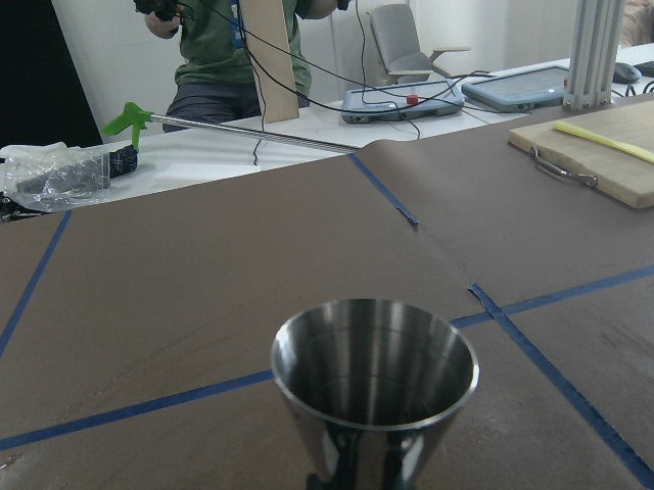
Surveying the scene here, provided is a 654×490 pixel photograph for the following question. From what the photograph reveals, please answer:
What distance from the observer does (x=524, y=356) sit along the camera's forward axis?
33.2 cm

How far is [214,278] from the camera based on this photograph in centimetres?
46.4

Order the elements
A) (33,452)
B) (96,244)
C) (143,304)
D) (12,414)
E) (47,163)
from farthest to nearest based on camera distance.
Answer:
1. (47,163)
2. (96,244)
3. (143,304)
4. (12,414)
5. (33,452)

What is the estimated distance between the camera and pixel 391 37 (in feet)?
7.523

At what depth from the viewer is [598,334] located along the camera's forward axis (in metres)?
0.342

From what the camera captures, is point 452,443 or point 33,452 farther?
point 33,452

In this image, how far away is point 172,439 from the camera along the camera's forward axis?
307 mm

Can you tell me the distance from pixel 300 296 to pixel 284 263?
6.0cm

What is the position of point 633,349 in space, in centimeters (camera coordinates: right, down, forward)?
(21.0, 7.0, 32.6)

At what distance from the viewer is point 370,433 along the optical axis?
160 millimetres

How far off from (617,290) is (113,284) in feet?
1.495

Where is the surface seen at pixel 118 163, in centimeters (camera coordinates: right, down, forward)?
(-45.0, -18.0, 102.0)

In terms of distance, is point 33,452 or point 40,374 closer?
point 33,452

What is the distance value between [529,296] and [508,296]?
1.7cm

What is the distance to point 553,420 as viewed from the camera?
0.286 metres

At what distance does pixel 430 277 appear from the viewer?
1.391 ft

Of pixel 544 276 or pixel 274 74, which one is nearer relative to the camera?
pixel 544 276

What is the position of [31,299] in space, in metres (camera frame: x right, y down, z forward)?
(-0.293, 0.051, 0.468)

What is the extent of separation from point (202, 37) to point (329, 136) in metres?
0.626

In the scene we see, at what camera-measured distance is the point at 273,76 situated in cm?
121.1

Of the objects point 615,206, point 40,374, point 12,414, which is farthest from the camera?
point 615,206

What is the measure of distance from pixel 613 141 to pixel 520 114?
526 mm

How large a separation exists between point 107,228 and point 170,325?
9.52 inches
